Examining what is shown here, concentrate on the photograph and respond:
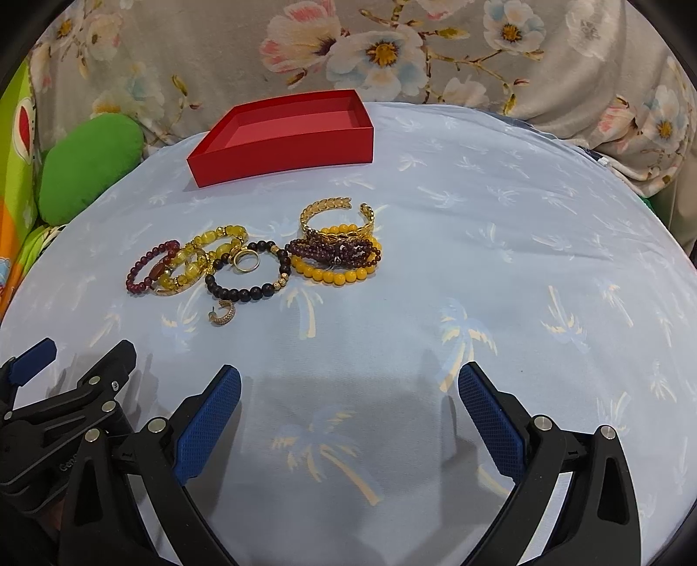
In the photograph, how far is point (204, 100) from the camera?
0.46 meters

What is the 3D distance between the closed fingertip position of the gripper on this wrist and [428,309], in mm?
59

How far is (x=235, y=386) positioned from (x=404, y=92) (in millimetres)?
663

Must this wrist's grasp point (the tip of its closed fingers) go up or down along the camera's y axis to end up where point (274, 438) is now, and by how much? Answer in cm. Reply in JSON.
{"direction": "down", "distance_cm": 3.3}

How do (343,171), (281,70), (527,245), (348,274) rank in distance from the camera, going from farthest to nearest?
(281,70) > (343,171) > (527,245) > (348,274)

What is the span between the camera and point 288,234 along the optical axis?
21.1cm

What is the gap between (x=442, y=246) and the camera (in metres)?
0.20

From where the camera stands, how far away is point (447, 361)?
0.13 m

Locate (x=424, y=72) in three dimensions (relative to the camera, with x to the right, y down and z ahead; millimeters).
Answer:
(169, -498, 440)

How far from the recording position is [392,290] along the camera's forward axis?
0.550 feet

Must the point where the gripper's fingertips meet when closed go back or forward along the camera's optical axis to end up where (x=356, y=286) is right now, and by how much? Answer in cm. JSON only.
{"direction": "forward", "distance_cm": 4.2}

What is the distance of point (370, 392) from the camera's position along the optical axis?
0.13 meters

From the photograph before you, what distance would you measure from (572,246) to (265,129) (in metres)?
0.50

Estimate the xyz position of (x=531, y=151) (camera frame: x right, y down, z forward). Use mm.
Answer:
(348, -271, 379)

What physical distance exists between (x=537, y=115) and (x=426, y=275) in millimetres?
635

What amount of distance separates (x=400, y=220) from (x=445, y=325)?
0.350 ft

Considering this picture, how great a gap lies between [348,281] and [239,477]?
0.430 ft

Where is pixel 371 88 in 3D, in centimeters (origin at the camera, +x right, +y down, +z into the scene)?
(4.9, -46.8, 48.7)

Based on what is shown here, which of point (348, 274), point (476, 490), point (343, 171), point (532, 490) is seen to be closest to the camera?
point (532, 490)

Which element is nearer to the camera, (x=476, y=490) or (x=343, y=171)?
(x=476, y=490)

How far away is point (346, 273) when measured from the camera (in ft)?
0.57

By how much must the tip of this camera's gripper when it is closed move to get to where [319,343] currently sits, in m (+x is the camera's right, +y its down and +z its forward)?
(-0.018, -0.009, 0.016)

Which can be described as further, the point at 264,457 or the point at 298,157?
the point at 298,157

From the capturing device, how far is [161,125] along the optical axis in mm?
480

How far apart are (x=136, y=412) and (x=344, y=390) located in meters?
0.13

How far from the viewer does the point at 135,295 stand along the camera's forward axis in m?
0.18

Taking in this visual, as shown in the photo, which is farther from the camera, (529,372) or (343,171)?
(343,171)
